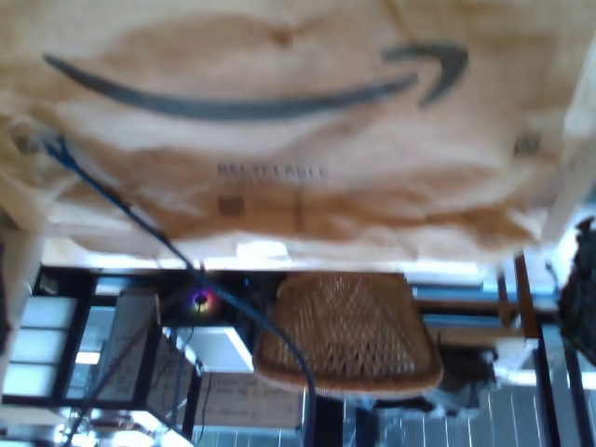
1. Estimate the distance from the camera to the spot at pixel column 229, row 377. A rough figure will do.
approximately 2510 millimetres
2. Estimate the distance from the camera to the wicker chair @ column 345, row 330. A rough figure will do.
approximately 1514 millimetres
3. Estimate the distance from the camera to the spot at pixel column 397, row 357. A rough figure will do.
approximately 1467 millimetres
